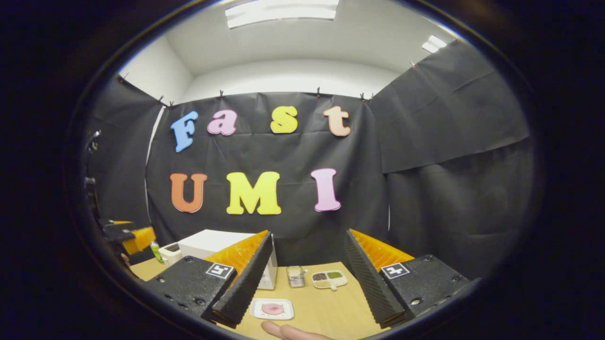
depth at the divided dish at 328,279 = 547 millimetres.
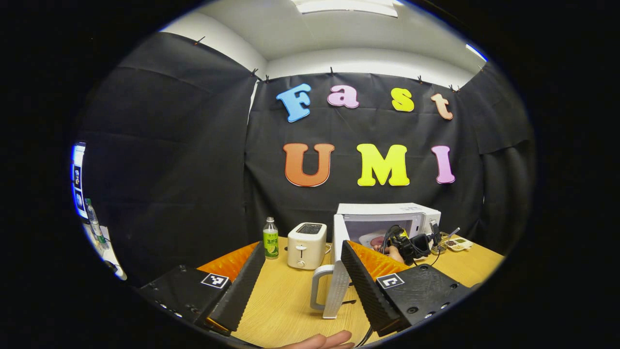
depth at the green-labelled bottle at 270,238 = 523 millimetres.
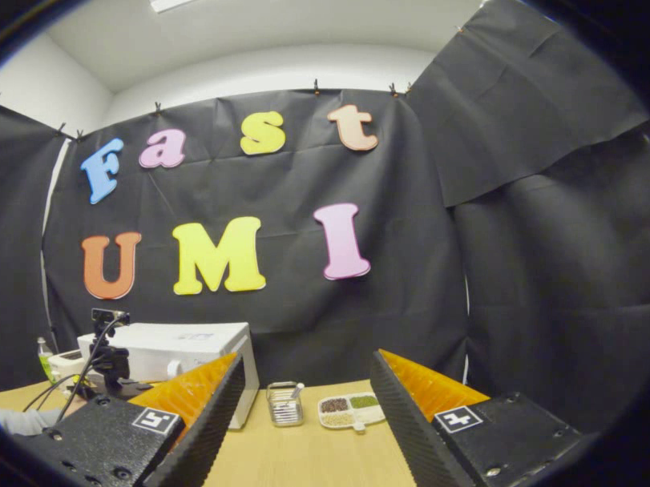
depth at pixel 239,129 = 976 millimetres.
